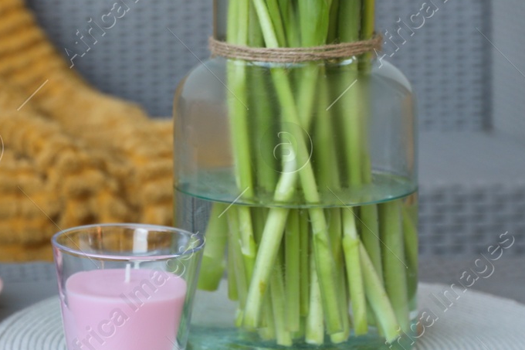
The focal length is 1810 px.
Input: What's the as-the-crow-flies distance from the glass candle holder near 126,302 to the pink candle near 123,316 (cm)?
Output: 0.9 cm
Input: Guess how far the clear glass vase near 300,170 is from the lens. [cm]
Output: 106.9 cm
